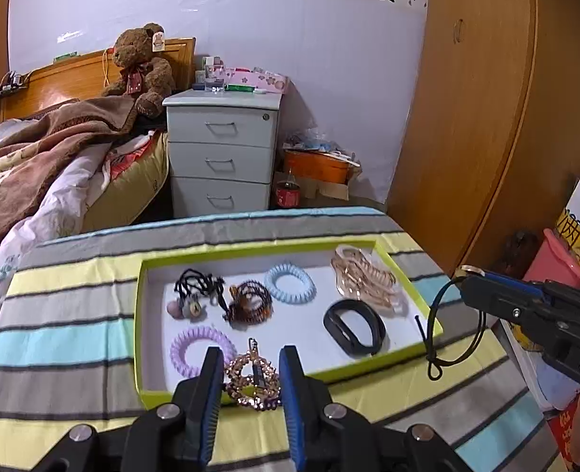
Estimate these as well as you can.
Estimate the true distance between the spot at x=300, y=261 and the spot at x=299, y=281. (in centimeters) 3 cm.
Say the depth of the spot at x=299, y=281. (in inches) 13 in.
